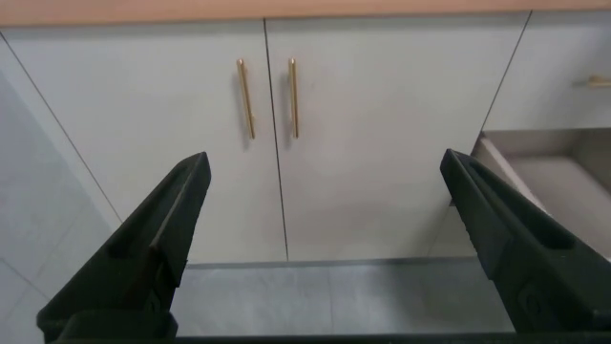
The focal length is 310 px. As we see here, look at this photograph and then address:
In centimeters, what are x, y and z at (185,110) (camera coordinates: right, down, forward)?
(-20.6, -11.5, 53.9)

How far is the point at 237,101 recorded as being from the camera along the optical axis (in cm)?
53.4

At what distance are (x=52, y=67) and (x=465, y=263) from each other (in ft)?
3.665

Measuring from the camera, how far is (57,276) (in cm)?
55.8

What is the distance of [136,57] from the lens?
0.473 metres

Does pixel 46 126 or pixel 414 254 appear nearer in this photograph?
pixel 46 126

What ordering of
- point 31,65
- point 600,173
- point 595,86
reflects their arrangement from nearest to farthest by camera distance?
point 31,65 < point 595,86 < point 600,173

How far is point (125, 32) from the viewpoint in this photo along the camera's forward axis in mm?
448

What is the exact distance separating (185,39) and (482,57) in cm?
47.1

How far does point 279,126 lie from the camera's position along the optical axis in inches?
22.68

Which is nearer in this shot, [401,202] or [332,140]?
[332,140]

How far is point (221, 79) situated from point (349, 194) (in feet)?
1.217

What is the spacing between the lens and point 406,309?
0.872 m

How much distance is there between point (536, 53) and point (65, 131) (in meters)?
0.820

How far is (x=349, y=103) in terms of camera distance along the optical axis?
21.62 inches

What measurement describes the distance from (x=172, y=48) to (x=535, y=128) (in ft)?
2.229

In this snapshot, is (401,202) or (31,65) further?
(401,202)

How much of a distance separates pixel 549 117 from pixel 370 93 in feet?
1.189

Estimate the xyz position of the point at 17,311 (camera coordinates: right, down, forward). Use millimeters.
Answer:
(-445, 209, 477)

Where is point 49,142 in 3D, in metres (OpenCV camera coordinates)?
(-0.460, -0.061, 0.553)

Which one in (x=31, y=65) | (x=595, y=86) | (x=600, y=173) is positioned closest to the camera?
(x=31, y=65)

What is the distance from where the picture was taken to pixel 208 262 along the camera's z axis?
854mm

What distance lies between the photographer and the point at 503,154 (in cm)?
81.4
